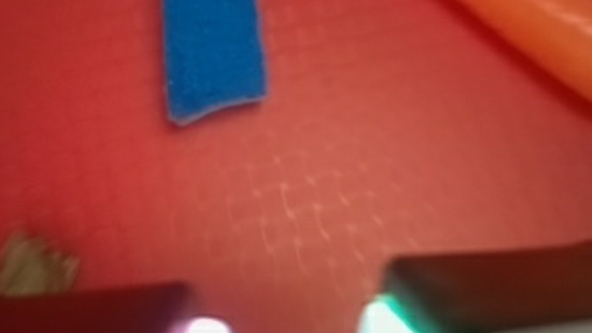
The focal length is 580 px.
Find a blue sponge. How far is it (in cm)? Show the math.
Position in the image: (211, 14)
Edge pixels: (163, 9), (254, 0)
Apparent span = √((254 − 163)² + (9 − 0)²) = 91 px
Actual span ≈ 2.8 cm
Depth = focal length × actual span ÷ apparent span = 580 × 2.8 ÷ 91 = 17.8 cm
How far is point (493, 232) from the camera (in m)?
0.18
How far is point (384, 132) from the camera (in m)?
0.18
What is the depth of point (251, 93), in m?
0.17
